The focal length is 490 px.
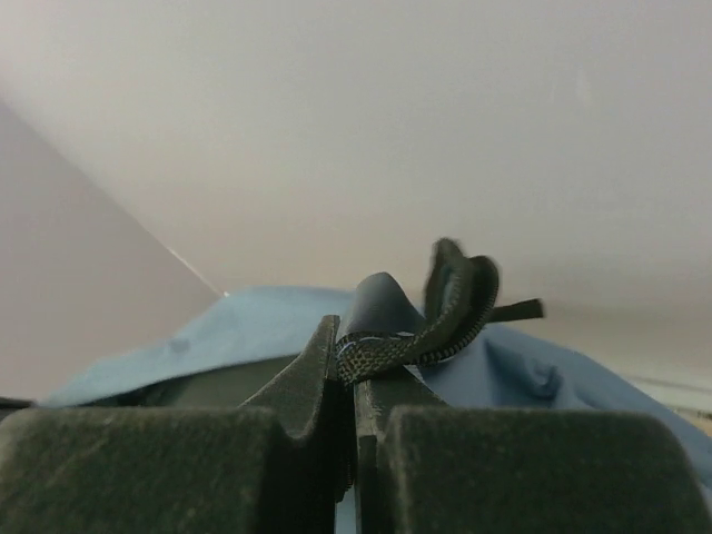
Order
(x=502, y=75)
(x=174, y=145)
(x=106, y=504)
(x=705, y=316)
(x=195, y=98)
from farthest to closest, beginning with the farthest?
(x=174, y=145) > (x=195, y=98) > (x=705, y=316) > (x=502, y=75) > (x=106, y=504)

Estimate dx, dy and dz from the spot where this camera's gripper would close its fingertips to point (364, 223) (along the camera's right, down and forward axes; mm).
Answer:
(11, -61, 332)

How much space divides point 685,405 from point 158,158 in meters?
0.62

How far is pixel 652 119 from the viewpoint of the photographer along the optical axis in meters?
0.28

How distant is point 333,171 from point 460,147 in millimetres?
128

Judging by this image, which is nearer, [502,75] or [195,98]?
[502,75]

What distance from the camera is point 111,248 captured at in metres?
0.72

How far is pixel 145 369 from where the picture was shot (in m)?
0.33

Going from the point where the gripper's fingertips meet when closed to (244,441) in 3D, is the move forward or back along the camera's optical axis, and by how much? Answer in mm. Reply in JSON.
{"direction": "back", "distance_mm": 117}

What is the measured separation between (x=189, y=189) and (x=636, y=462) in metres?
0.61

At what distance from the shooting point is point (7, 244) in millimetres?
614

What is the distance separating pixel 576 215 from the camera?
0.35 meters

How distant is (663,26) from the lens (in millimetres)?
237

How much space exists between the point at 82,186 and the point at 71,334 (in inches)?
8.32

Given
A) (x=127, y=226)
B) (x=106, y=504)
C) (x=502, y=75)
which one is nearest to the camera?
(x=106, y=504)

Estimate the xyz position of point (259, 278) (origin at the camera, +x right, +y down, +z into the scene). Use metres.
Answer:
(-0.144, 0.018, 0.723)

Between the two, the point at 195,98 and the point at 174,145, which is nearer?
the point at 195,98

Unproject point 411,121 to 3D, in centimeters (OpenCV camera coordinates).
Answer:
(4.0, -10.5, 35.3)

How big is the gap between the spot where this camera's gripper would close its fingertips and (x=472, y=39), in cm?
21.5

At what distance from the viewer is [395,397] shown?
0.08 metres

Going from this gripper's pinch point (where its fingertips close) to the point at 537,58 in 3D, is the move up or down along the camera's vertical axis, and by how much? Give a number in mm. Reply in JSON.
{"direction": "up", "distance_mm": 137}

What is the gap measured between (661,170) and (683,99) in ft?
0.17

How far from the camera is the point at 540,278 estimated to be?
16.91 inches

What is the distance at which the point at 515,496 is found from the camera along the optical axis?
1.19 inches

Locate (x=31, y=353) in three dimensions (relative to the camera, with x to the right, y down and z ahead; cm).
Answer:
(-43.7, 11.6, 63.9)

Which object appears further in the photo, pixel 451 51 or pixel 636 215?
pixel 636 215

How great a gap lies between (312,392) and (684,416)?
1.694 ft
